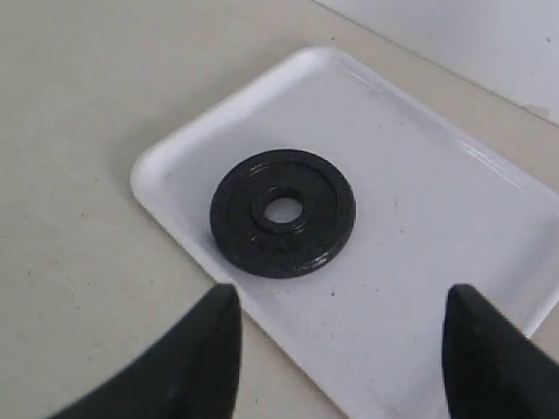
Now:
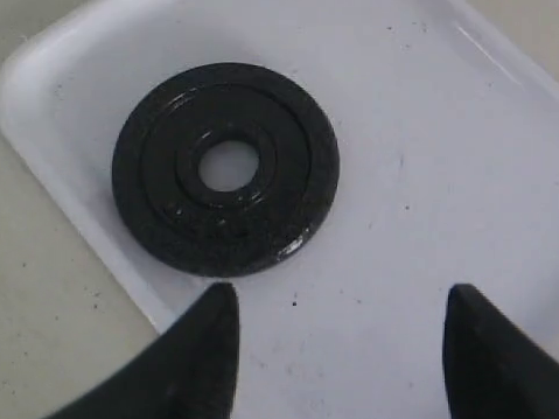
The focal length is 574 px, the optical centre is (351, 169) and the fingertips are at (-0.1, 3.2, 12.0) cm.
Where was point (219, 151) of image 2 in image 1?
[277, 203]
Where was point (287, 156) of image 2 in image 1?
[322, 201]
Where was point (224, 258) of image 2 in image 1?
[285, 266]
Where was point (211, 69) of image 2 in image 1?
[272, 153]
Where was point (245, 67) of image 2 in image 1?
[294, 151]
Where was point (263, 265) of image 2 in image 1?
[310, 269]
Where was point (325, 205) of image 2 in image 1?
[348, 231]
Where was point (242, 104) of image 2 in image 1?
[292, 172]
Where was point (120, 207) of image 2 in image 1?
[216, 236]
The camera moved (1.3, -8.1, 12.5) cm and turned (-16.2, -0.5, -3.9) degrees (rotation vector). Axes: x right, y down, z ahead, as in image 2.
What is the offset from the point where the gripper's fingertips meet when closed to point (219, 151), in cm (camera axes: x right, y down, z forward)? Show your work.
Same point in image 1: (277, 203)
Lens distortion: small
Without the rotation = (277, 203) rotated by (16.2, 0.5, 3.9) degrees = (284, 34)
Parallax in y = 34 − 151 = -117 px
Pixels from centre = 34 − 169 = -135 px
Depth = (focal length × move down − pixels from centre × move ahead) / parallax = (574 × (-8.1) − (-135) × 12.5) / (-117) = (-4649.4 − (-1687.5)) / (-117) = -2961.9 / (-117) = 25.3 cm
Right of the camera = (x − centre x) × depth / focal length = (219 − 351) × 25.3 / 574 = -5.8 cm
Down from the camera = (y − centre y) × depth / focal length = (151 − 169) × 25.3 / 574 = -0.8 cm
Offset = (right, down, depth) − fingertips = (-5.8, -0.8, 25.3) − (-0.1, 3.2, 12.0) = (-5.7, -4.0, 13.3) cm
Between the fingers? no
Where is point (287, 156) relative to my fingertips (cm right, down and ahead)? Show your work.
Same point in image 1: (322, 201)
Lens distortion: small
Without the rotation = (322, 201) rotated by (16.2, 0.5, 3.9) degrees = (330, 35)
Parallax in y = 35 − 156 = -121 px
Pixels from centre = 35 − 169 = -134 px
Depth = (focal length × move down − pixels from centre × move ahead) / parallax = (574 × (-8.1) − (-134) × 12.5) / (-121) = (-4649.4 − (-1675)) / (-121) = -2974.4 / (-121) = 24.6 cm
Right of the camera = (x − centre x) × depth / focal length = (287 − 351) × 24.6 / 574 = -2.7 cm
Down from the camera = (y − centre y) × depth / focal length = (156 − 169) × 24.6 / 574 = -0.6 cm
Offset = (right, down, depth) − fingertips = (-2.7, -0.6, 24.6) − (-0.1, 3.2, 12.0) = (-2.6, -3.8, 12.6) cm
Between the fingers? no
